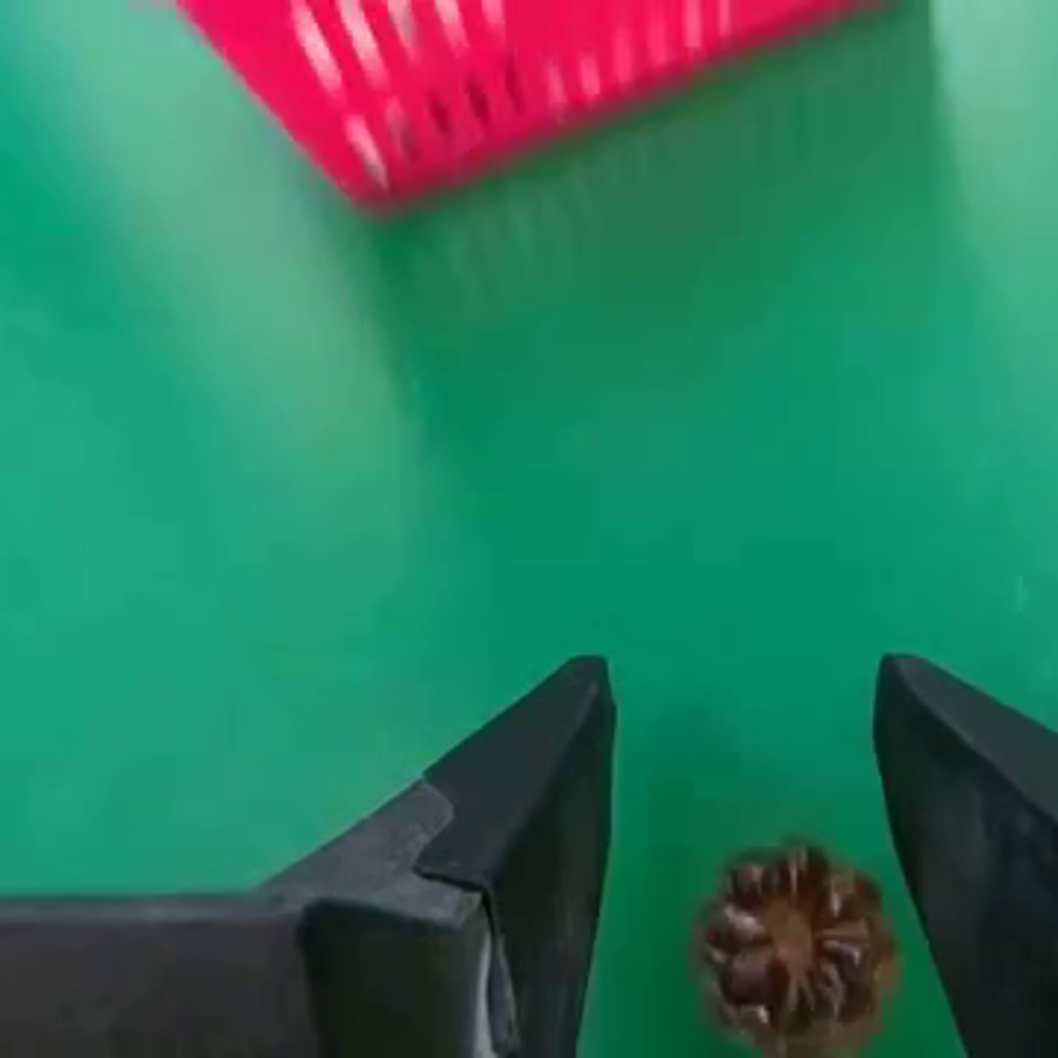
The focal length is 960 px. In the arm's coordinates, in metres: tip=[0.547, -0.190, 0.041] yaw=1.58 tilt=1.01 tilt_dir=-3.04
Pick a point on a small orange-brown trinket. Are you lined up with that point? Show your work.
Small orange-brown trinket: pixel (792, 944)
Where the gripper would land if lowered straight down: (752, 756)
Offset right in the image ≈ 0.003 m
Offset up in the image ≈ -0.022 m
Image right, in the arm's axes = (cos(yaw), sin(yaw)) = (cos(1.58), sin(1.58)) = (-0.009, 1.000)
Image up, in the arm's axes = (-sin(yaw), cos(yaw)) = (-1.000, -0.009)
Move = offset right × image right + offset up × image up = 0.003 × (-0.009, 1.000) + (-0.022) × (-1.000, -0.009) = (0.022, 0.003) m
Goal = tip + move = (0.547, -0.190) + (0.022, 0.003) = (0.569, -0.187) m
Distance to move = √(0.022² + 0.003²) = 0.022 m
Lined up (within 0.02 m)? 0.022 ≥ 0.02, so no
